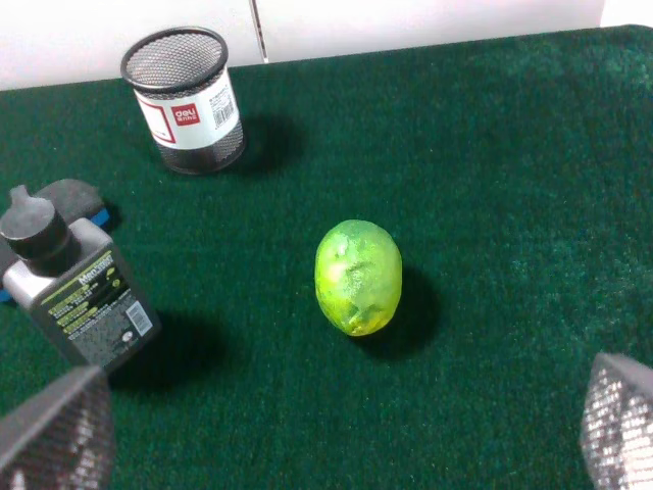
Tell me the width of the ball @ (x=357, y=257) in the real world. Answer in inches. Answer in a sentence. The real width of the ball @ (x=357, y=257) is roughly 2.3 inches.
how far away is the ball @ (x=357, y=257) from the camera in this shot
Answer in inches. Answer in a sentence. The camera's distance to the ball @ (x=357, y=257) comes out to 15.7 inches.
